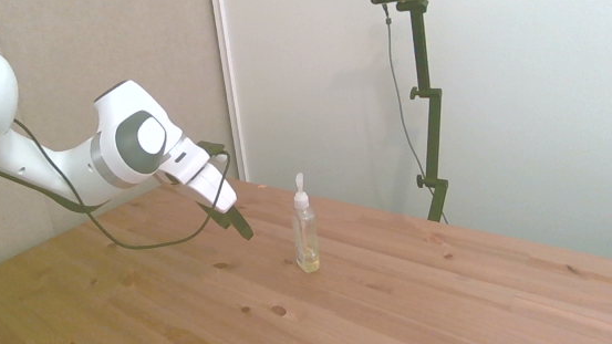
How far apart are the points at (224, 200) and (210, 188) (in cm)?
3.0
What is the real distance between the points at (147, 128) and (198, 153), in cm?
9.7
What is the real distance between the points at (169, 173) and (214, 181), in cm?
7.3
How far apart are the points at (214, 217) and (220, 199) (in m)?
0.164
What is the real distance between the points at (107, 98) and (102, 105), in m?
0.013
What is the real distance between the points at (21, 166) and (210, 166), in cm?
26.7
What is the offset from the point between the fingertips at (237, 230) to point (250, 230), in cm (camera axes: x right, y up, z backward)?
2.6, 1.0, 4.1
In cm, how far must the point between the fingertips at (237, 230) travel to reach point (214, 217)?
5.4
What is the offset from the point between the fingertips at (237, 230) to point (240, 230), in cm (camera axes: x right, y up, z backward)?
0.8, 1.4, 5.6
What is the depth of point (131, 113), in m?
0.652
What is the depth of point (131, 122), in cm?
62.8
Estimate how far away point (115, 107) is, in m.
0.649
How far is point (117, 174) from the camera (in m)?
0.604
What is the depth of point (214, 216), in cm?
84.0
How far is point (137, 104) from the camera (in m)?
0.670
